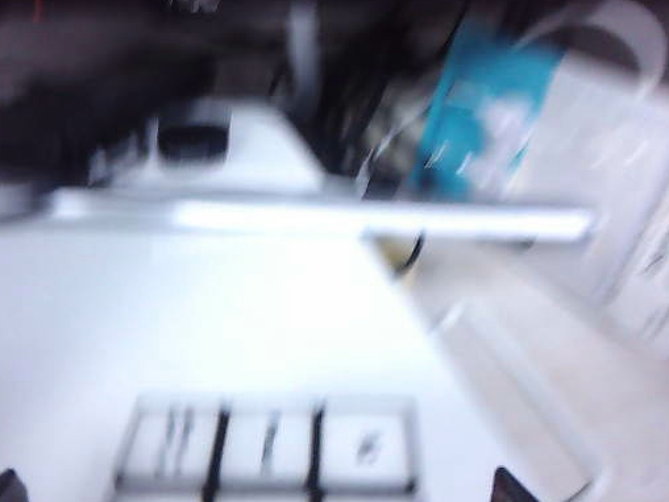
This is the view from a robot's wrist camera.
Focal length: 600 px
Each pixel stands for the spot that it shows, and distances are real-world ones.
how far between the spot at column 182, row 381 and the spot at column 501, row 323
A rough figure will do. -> 0.16 meters.
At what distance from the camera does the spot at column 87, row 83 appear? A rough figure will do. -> 0.31 meters.
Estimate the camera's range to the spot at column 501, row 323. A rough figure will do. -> 0.30 meters.
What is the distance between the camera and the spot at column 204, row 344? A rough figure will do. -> 0.21 meters.
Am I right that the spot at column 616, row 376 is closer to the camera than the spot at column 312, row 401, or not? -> No.
